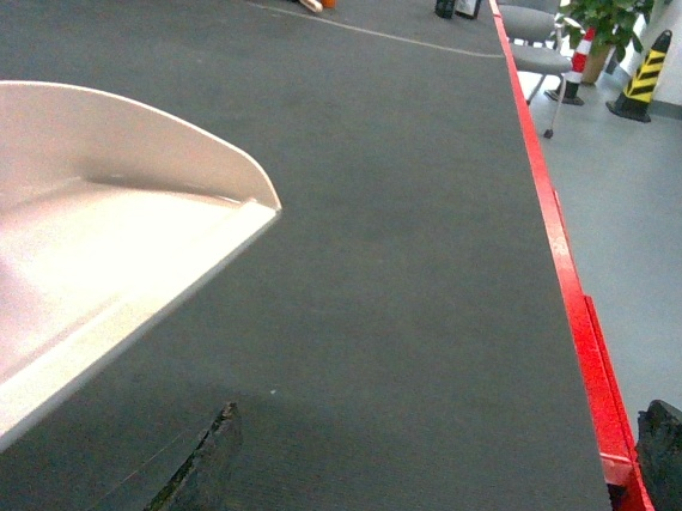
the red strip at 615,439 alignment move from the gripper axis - 19 cm right / 26 cm down.
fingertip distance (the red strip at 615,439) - 40 cm.
